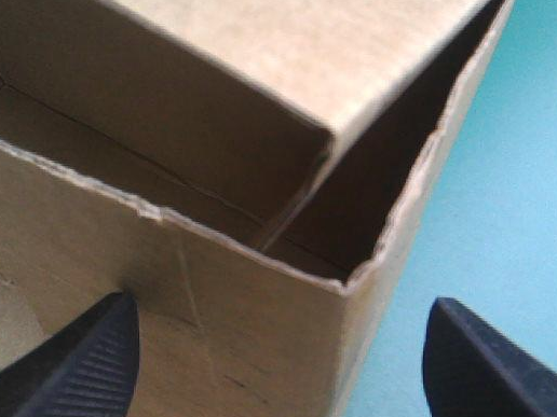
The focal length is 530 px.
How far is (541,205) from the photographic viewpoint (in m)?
0.305

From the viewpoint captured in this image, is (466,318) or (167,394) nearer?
(466,318)

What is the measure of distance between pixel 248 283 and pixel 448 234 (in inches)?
8.73

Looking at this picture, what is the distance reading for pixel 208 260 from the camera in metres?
0.098

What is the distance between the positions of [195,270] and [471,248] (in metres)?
0.224

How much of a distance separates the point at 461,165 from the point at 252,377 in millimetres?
229

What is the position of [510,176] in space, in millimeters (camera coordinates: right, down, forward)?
(136, -19, 315)

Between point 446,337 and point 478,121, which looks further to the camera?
point 478,121

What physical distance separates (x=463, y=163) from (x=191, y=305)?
0.245 metres

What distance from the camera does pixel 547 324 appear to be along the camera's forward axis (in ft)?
0.889

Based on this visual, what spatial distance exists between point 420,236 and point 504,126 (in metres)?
0.100

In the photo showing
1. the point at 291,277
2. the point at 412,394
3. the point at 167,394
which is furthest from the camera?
the point at 412,394

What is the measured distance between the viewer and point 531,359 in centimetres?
9.4

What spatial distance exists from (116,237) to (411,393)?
19.1 centimetres

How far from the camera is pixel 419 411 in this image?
0.250 m

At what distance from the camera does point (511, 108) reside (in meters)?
0.342

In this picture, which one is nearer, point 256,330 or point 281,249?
point 256,330

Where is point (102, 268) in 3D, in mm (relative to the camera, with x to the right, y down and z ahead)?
(-41, 14, 125)

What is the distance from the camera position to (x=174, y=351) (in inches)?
5.69

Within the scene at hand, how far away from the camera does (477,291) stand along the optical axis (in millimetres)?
279

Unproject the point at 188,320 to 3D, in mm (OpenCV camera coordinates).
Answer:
(-21, 26, 124)

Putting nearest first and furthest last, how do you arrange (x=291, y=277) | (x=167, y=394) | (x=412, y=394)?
(x=291, y=277) < (x=167, y=394) < (x=412, y=394)

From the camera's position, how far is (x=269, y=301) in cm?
9.9
